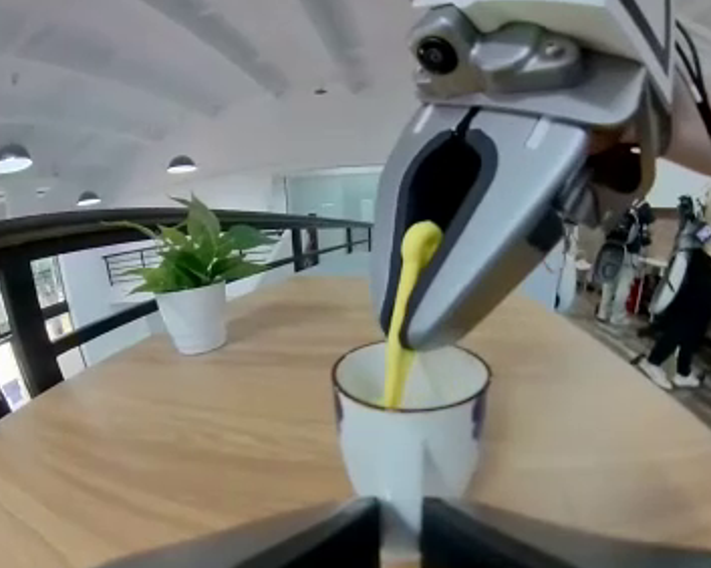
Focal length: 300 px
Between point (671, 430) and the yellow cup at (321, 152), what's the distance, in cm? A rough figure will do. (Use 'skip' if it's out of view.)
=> skip
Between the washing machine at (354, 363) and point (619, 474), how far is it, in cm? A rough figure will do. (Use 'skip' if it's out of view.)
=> skip
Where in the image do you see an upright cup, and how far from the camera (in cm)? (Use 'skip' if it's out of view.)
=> (411, 419), 11 cm
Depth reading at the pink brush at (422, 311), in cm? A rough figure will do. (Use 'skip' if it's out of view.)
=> skip
